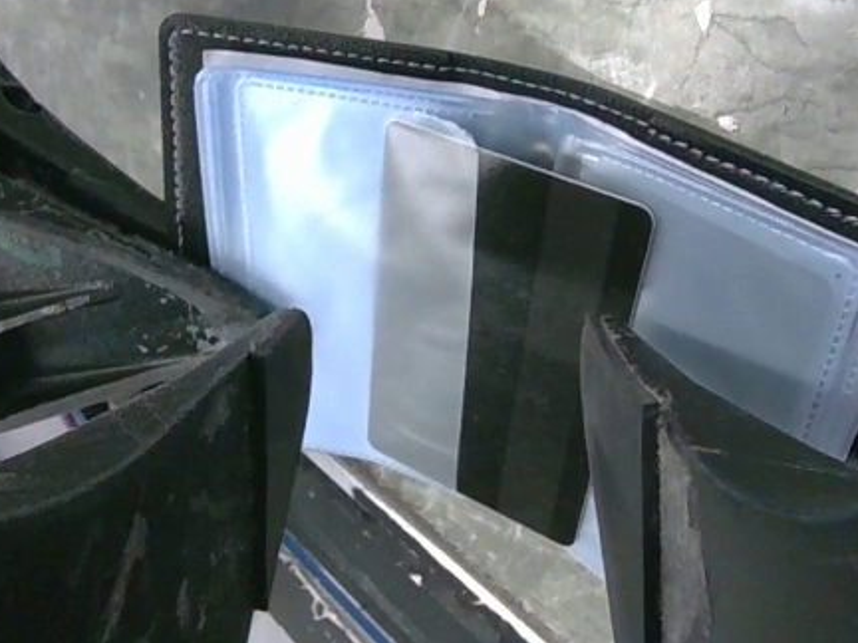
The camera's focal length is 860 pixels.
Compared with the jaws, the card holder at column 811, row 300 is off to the right.
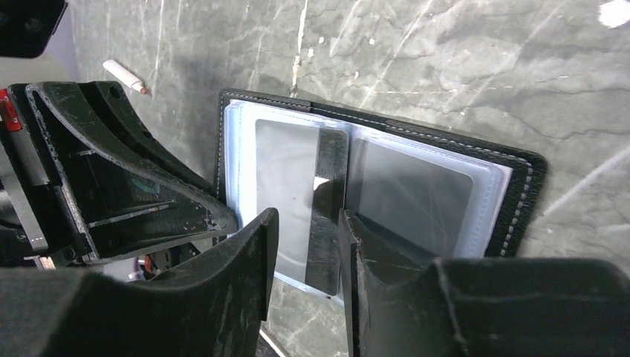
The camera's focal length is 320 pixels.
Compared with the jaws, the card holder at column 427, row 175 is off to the right.
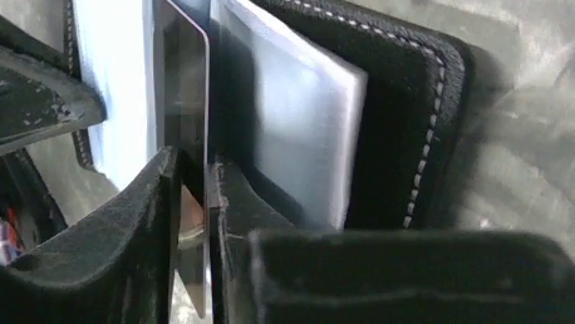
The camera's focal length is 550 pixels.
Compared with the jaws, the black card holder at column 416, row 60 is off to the right.
